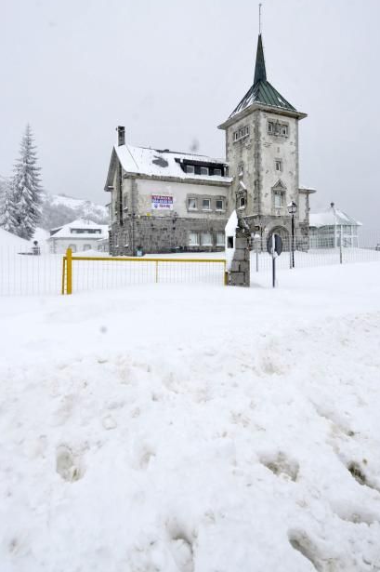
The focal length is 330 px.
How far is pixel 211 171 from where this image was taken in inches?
1259

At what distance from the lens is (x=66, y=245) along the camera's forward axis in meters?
65.7

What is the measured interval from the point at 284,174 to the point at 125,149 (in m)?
14.7

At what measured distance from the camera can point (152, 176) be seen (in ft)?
91.4

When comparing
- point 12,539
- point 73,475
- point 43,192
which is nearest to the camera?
point 12,539

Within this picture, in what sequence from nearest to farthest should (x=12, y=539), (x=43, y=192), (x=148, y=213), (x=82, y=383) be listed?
(x=12, y=539)
(x=82, y=383)
(x=148, y=213)
(x=43, y=192)

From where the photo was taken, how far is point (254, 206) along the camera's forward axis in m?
29.0

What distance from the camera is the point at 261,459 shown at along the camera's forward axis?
11.0 ft

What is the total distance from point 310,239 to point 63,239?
4717 cm

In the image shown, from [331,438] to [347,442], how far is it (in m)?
0.18

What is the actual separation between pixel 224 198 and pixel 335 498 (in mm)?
30056

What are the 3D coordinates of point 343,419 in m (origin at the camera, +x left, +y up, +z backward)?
(-1.84, -1.58, -4.08)

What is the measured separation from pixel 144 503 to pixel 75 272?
14478 millimetres

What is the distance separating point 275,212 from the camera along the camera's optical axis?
2950 centimetres

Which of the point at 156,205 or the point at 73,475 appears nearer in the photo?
the point at 73,475

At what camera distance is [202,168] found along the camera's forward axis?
31612mm

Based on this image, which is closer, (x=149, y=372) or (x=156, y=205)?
(x=149, y=372)

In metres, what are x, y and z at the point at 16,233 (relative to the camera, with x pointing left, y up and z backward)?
(18.80, 5.73, -35.23)

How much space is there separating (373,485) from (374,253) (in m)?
23.5

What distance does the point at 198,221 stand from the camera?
97.8ft

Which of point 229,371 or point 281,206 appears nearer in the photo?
point 229,371

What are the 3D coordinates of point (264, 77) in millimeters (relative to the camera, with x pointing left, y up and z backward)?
(-7586, 21344, -33035)

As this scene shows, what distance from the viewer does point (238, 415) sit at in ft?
12.5
